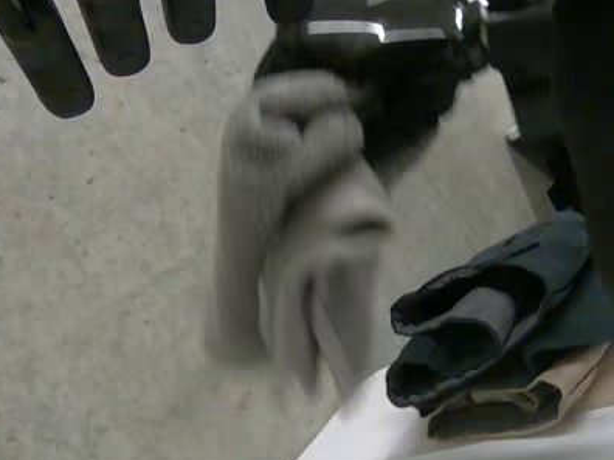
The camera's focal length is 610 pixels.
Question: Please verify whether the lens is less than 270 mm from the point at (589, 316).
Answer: no

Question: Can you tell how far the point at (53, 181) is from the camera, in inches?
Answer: The depth is 27.9 in.

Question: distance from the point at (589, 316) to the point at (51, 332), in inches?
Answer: Looks like 20.8 in.

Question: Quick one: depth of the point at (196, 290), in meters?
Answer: 0.792 m, roughly.

